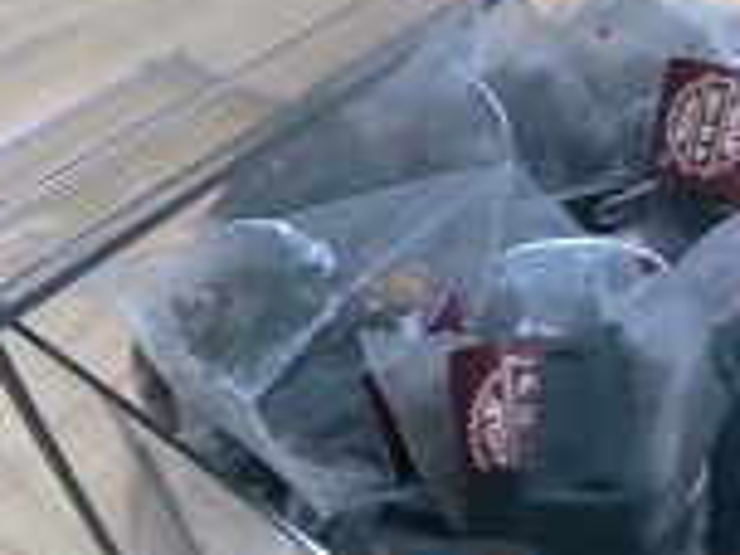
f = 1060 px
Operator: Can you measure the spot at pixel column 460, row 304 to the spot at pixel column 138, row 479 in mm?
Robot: The direct distance between the spot at pixel column 460, row 304 and the spot at pixel column 138, row 479 works out to 50 millimetres.
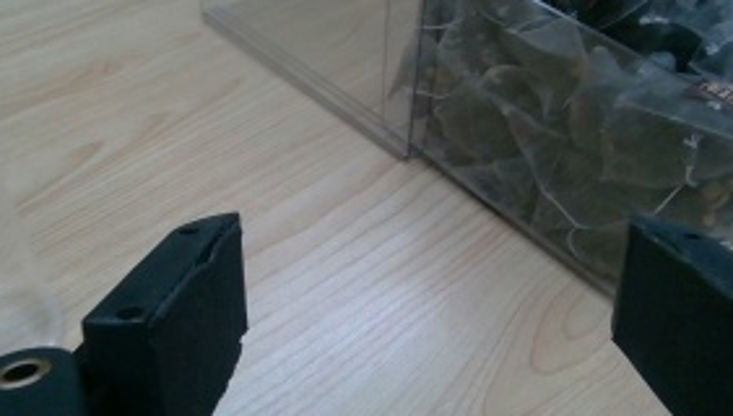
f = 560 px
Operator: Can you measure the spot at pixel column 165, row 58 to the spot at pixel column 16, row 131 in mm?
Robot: The direct distance between the spot at pixel column 165, row 58 and the spot at pixel column 16, row 131 works out to 92 millimetres.
